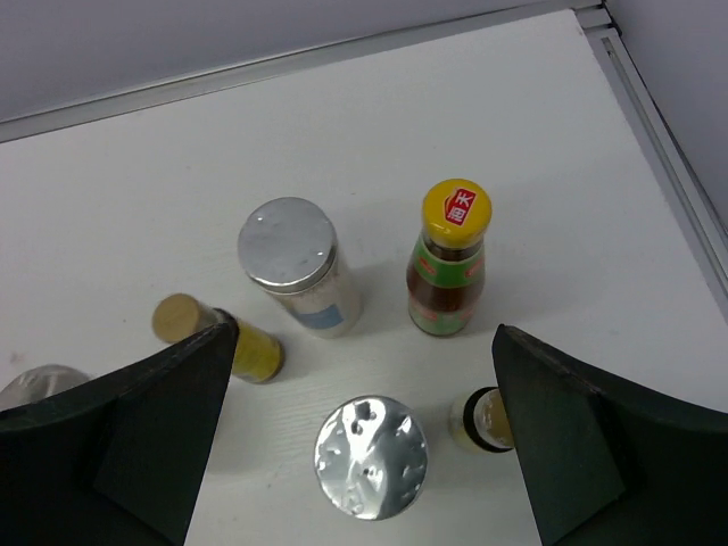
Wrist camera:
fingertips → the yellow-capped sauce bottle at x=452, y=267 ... 10.4 cm
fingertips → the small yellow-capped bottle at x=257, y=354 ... 19.6 cm
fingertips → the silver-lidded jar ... 9.4 cm
